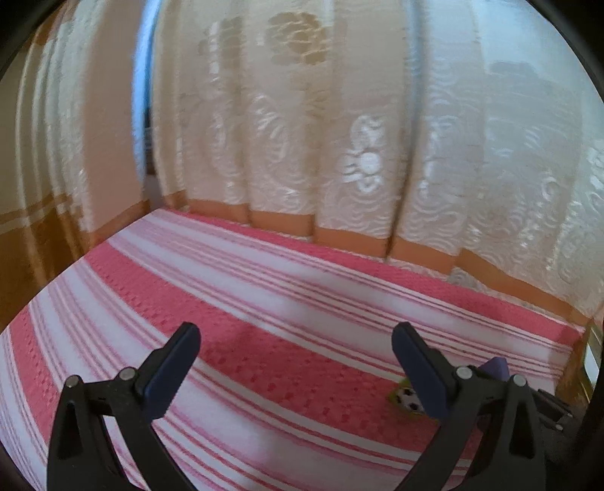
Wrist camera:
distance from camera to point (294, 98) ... 21 cm
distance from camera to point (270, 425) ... 12 cm
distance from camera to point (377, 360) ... 17 cm
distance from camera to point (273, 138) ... 24 cm
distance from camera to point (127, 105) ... 23 cm
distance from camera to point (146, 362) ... 7 cm
